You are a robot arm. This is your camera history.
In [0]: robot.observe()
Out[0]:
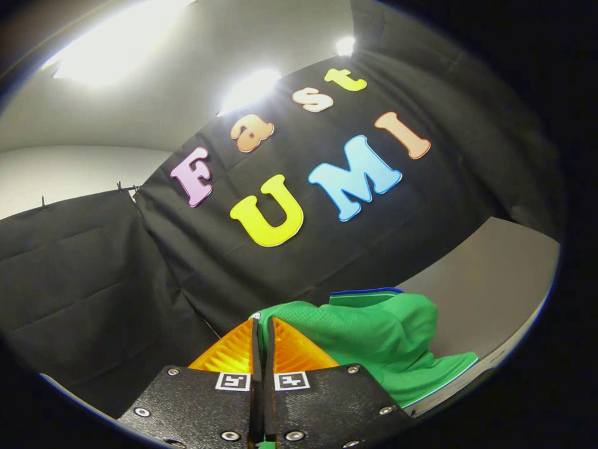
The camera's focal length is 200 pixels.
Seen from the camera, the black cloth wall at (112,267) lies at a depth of 61.4 centimeters.
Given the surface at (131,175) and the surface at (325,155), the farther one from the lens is the surface at (131,175).
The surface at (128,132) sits 139.6 centimeters from the camera.
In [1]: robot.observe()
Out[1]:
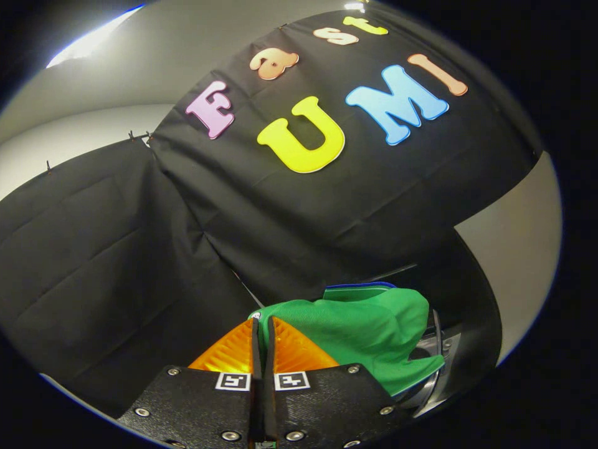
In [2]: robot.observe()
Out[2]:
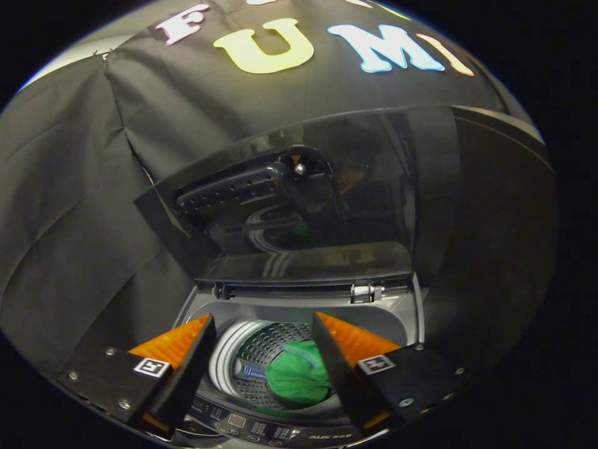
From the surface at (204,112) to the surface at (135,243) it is 55.8 centimeters.
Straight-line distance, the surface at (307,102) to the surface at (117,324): 104.4 centimeters.
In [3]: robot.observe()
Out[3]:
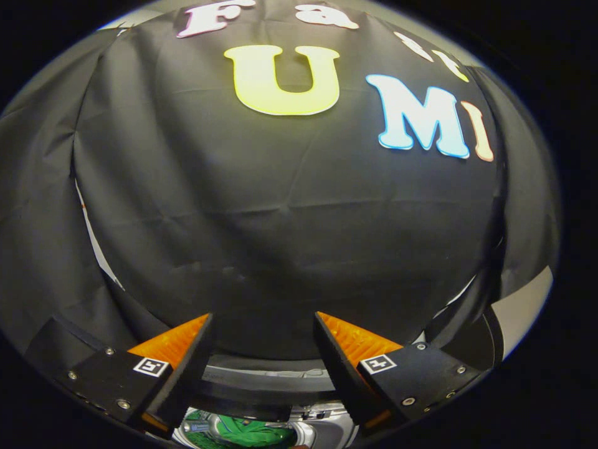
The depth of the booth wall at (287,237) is 54.2 centimeters.
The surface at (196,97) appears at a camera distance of 37.0 centimeters.
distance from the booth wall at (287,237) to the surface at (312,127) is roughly 34.0 centimeters
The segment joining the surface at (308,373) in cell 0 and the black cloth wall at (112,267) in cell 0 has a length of 101.4 centimeters.
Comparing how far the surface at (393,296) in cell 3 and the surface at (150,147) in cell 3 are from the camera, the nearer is the surface at (150,147) in cell 3.
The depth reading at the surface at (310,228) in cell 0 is 92.4 centimeters.
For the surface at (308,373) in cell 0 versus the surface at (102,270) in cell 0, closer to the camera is the surface at (308,373) in cell 0.
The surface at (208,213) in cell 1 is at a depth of 83.5 centimeters.
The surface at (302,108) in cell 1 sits 72.1 centimeters from the camera.
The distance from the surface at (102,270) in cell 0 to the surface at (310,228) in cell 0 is 99.8 centimeters.
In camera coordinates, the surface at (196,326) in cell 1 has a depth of 61.7 centimeters.
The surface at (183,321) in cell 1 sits 59.5 centimeters from the camera.
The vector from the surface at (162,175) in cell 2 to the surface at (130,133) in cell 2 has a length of 24.5 centimeters.
